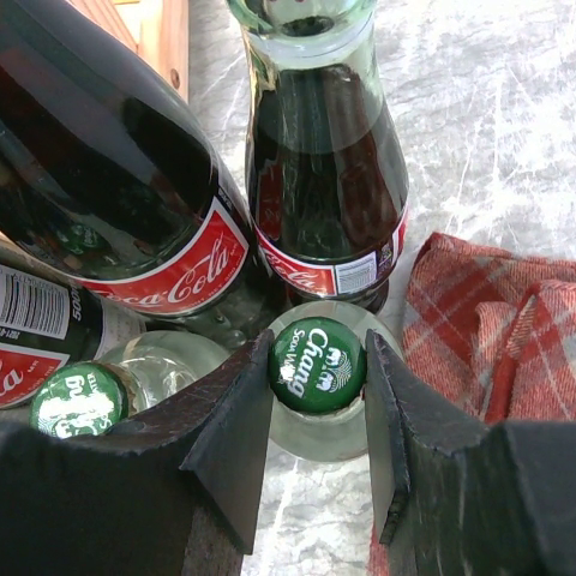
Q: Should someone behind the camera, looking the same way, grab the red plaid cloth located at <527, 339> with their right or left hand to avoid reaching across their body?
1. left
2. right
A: 2
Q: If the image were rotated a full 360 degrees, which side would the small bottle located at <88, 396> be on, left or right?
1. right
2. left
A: 2
